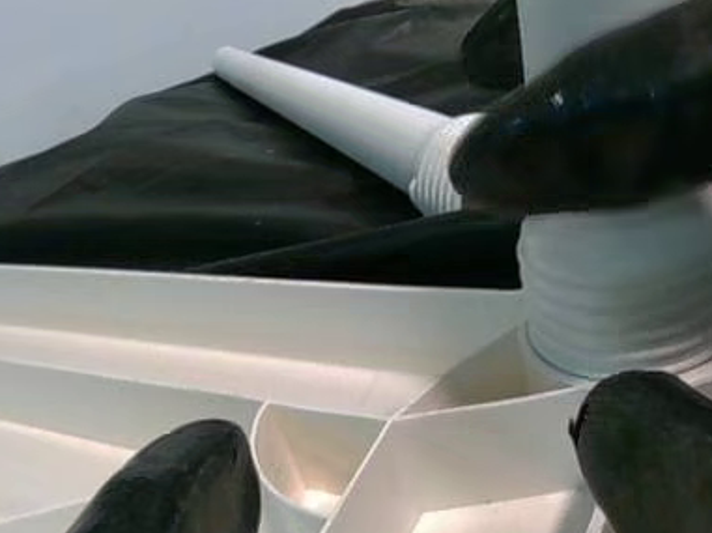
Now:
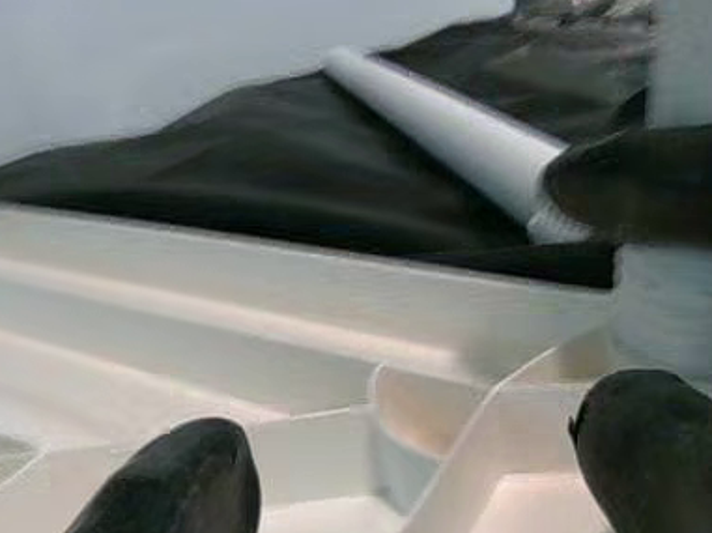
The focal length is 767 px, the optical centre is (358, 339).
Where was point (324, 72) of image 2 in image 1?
[215, 74]
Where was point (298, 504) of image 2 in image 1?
out of view
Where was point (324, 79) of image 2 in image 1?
[214, 81]
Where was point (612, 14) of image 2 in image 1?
out of view
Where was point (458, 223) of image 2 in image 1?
[349, 206]
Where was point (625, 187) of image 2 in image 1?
moved
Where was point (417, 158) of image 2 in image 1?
[307, 146]
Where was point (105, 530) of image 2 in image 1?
on the gripper
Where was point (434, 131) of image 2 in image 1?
[319, 117]
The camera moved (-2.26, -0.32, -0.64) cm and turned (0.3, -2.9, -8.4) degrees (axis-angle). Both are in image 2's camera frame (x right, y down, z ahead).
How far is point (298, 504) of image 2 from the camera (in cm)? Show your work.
Match in image 1: out of view, so can't triangulate
Depth ≈ 21.6 cm
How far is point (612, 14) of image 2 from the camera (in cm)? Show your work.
Match in image 1: out of view, so can't triangulate
Depth ≈ 59.2 cm
